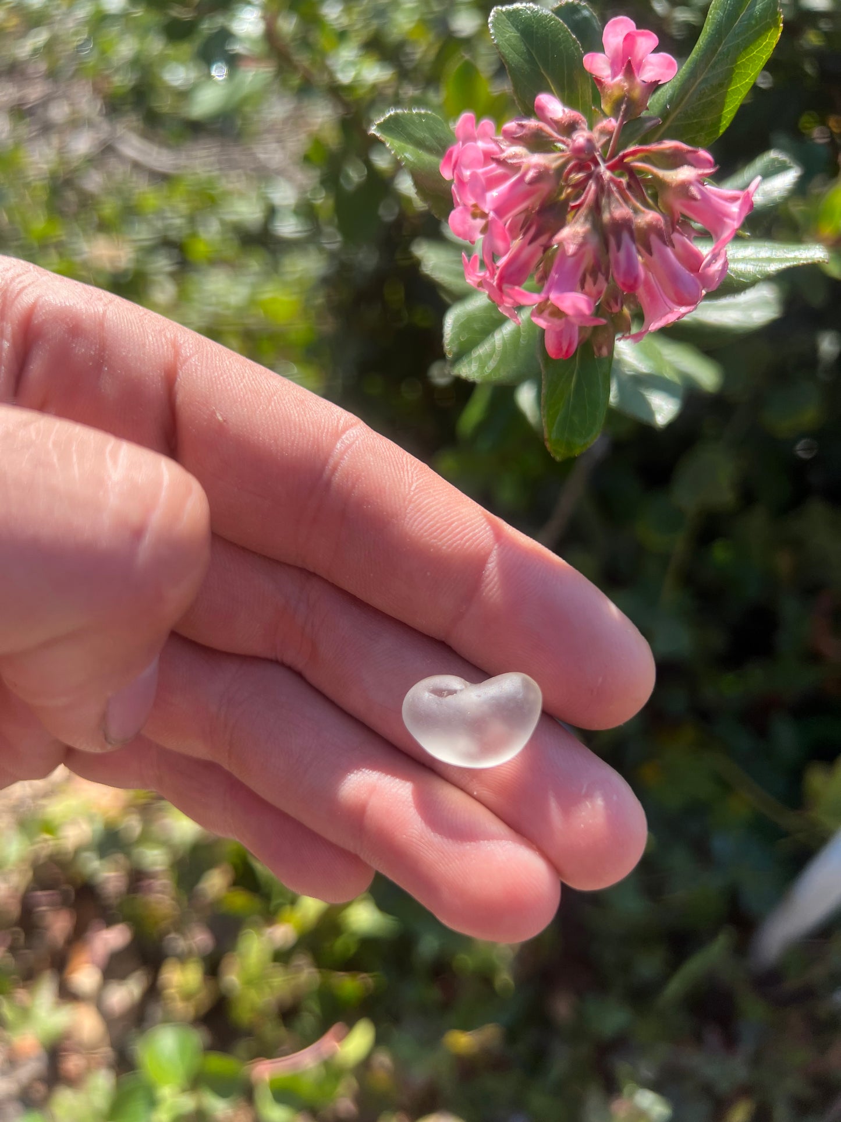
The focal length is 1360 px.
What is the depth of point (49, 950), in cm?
29.7
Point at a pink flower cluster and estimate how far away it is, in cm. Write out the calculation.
Pixel: (592, 209)
Edge pixels: (555, 98), (632, 337)
Size in pixels = √((632 - 555)² + (337 - 98)²) = 251 px
True size ≈ 3.3 cm
Depth = focal length × true size / size in pixels = 1360 × 3.3 / 251 = 17.9 cm
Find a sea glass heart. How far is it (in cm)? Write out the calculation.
Pixel: (474, 717)
Edge pixels: (404, 721), (539, 715)
Size in pixels = √((539 - 404)² + (721 - 715)²) = 135 px
True size ≈ 2.1 cm
Depth = focal length × true size / size in pixels = 1360 × 2.1 / 135 = 21.2 cm
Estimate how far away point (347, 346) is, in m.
0.301
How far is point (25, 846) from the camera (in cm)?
30.2
